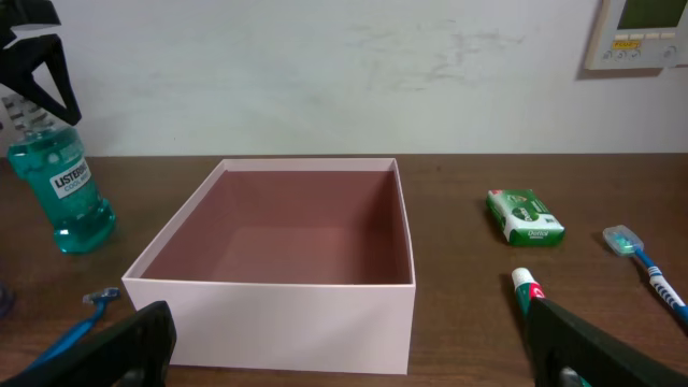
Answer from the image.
1. Looking at this photo's reflection in a mirror, which side of the picture is the teal mouthwash bottle near column 46, row 154 on, right or left?
a. left
b. right
b
2. Facing the lens head-on, would the teal mouthwash bottle near column 46, row 154 be off to your right or left?
a. right
b. left
a
